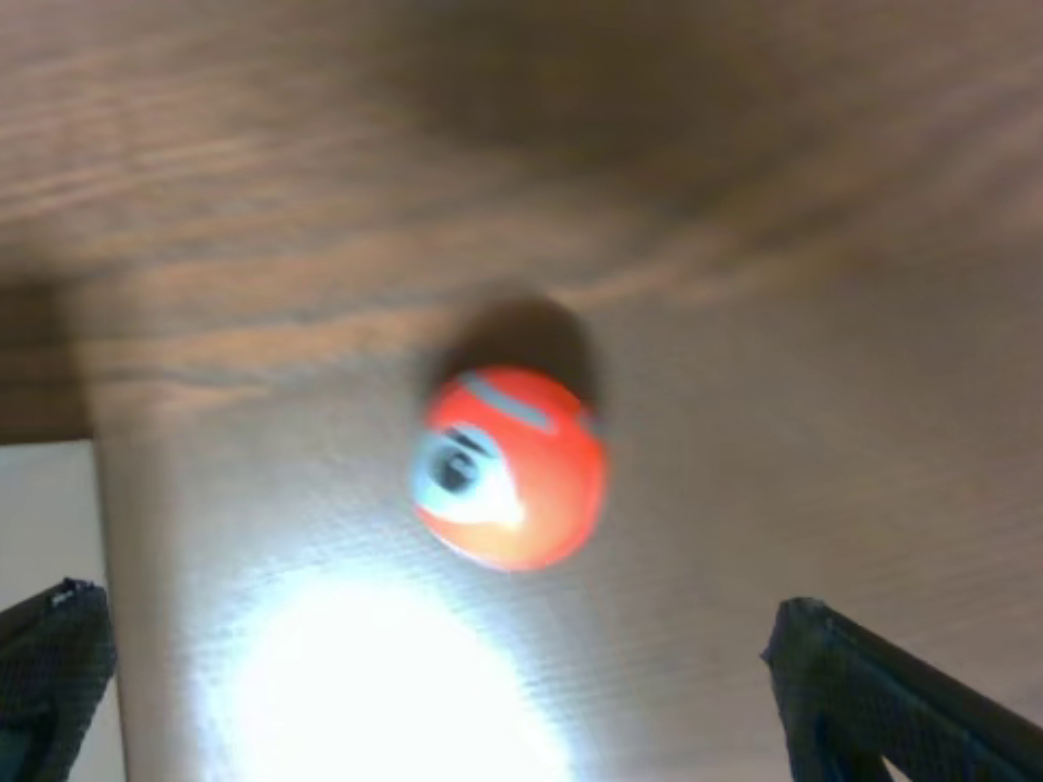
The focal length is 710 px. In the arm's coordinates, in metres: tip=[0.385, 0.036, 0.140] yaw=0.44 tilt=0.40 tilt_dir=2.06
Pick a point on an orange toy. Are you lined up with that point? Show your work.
Orange toy: pixel (511, 459)
Where the gripper would land: (444, 504)
Gap right in the picture ~ 0.018 m
Gap up in the picture ~ 0.013 m
Picture right, in the arm's axes = (cos(yaw), sin(yaw)) = (cos(0.44), sin(0.44)) = (0.905, 0.426)
Picture up, in the arm's axes = (-sin(yaw), cos(yaw)) = (-0.426, 0.905)
Move = gap right * picture right + gap up * picture up = 0.018 * (0.905, 0.426) + 0.013 * (-0.426, 0.905) = (0.011, 0.019) m
New position = tip + move = (0.385, 0.036) + (0.011, 0.019) = (0.396, 0.055) m
Length of the move = sqrt(0.011**2 + 0.019**2) = 0.022 m
Lined up (within 0.02 m)? 0.022 >= 0.02, so no
